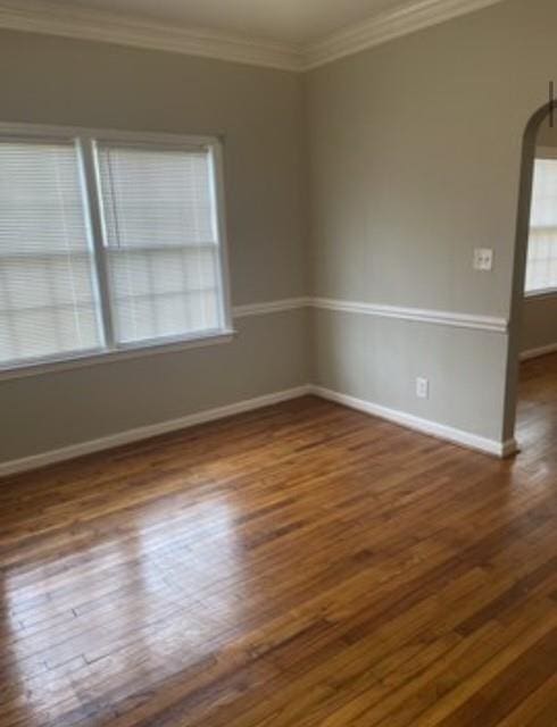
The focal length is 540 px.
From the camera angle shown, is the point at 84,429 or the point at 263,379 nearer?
the point at 84,429

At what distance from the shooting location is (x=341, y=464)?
3.41m

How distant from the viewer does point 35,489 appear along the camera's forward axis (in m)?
3.22

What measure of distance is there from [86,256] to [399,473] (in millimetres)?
2392

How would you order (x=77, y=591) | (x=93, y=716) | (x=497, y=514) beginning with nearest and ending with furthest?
(x=93, y=716) < (x=77, y=591) < (x=497, y=514)

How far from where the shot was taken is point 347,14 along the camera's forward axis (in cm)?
336

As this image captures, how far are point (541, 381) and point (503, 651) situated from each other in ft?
11.6

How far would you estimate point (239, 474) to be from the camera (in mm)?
3328

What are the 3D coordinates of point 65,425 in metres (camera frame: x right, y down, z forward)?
(-1.41, 0.41, 3.57)

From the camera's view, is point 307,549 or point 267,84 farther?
point 267,84

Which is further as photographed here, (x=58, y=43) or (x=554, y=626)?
(x=58, y=43)

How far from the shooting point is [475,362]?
3.41 meters

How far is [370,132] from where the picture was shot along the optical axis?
375 cm

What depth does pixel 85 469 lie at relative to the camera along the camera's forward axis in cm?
346

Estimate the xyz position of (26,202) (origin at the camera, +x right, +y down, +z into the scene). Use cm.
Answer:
(-149, -95, 320)

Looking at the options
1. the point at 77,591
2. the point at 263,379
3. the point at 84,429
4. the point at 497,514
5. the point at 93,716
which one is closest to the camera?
the point at 93,716

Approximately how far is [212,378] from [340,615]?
238 centimetres

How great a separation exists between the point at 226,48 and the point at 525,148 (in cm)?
211

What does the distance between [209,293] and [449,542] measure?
7.96 ft

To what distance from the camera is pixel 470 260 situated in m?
3.29

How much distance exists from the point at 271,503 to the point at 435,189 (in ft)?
7.18

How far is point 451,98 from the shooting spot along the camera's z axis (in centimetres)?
320

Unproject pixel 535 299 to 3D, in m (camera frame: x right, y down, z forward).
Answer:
(2.62, -0.65, 5.48)
